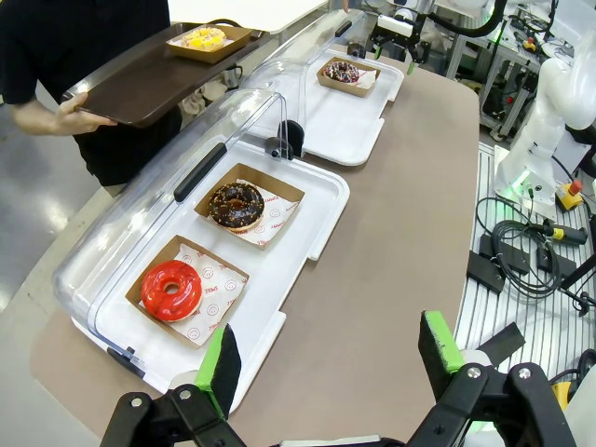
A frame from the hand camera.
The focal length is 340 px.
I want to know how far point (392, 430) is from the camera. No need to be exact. approximately 408mm
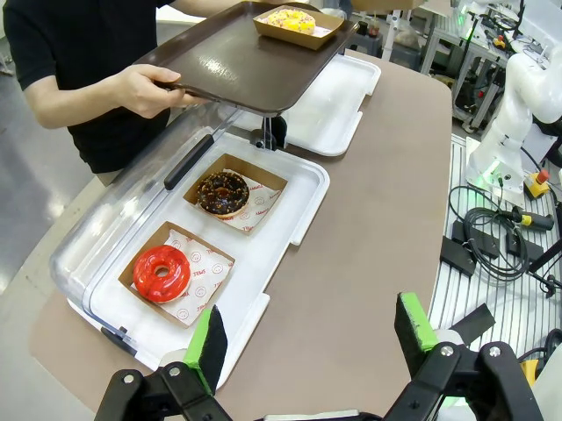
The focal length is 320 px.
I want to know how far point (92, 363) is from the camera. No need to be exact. approximately 432mm
